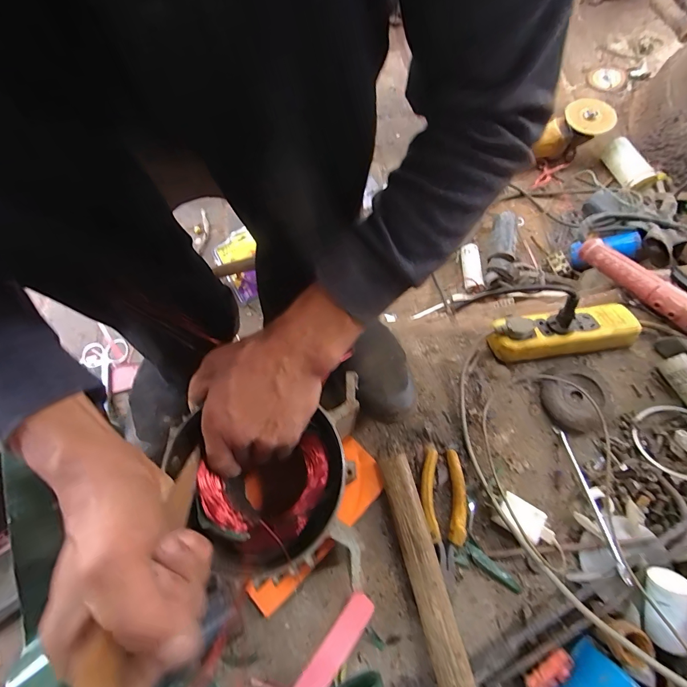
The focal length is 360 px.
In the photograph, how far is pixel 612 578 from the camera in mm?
389

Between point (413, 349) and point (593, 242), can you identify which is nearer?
point (413, 349)

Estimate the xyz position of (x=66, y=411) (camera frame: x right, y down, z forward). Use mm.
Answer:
(-181, 44, 232)

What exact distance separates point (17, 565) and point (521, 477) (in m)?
0.561

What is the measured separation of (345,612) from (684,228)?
0.829 metres

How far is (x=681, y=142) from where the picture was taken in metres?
0.772

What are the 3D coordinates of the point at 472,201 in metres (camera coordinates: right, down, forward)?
(0.088, -0.097, 0.244)

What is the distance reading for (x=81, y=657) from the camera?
6.86 inches

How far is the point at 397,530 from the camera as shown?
0.415 meters

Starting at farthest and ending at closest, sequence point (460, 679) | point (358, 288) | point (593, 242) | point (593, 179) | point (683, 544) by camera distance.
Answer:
1. point (593, 179)
2. point (593, 242)
3. point (683, 544)
4. point (460, 679)
5. point (358, 288)

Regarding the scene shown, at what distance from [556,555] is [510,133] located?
1.428ft

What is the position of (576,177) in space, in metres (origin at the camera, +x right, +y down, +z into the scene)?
(0.524, -0.376, 0.806)

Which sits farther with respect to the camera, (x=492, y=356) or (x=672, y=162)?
(x=672, y=162)

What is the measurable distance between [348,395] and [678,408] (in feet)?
1.482

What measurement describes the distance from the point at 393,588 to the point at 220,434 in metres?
0.282

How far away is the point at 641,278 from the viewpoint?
522 mm

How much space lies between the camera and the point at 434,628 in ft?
1.224

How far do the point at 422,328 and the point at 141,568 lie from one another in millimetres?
449

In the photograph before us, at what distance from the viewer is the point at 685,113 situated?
76.4 cm

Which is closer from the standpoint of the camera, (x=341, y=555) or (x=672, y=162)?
(x=341, y=555)

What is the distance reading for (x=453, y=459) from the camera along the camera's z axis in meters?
0.448

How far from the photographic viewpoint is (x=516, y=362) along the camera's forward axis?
50.8cm

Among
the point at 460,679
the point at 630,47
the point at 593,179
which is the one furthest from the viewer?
the point at 630,47
